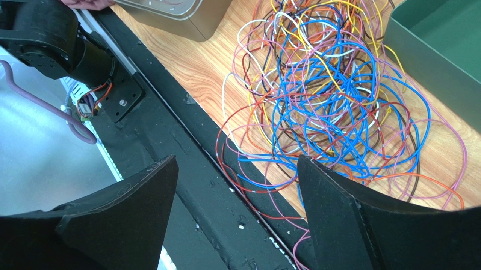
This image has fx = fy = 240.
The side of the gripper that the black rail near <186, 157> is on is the left.
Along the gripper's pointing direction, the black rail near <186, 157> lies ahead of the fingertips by 0.10 m.
